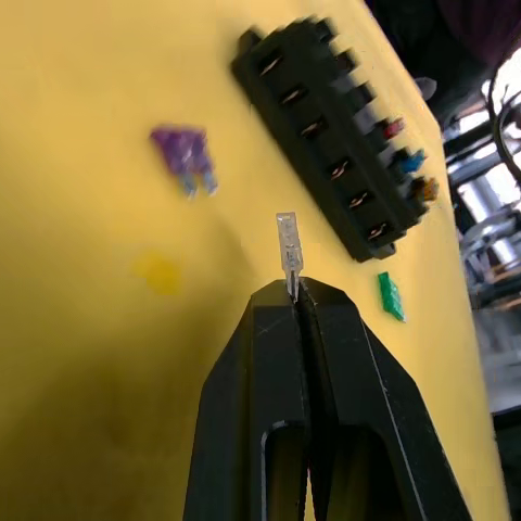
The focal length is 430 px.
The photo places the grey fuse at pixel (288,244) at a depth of 4.0 inches.
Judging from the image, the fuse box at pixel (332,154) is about 3.5 inches long.
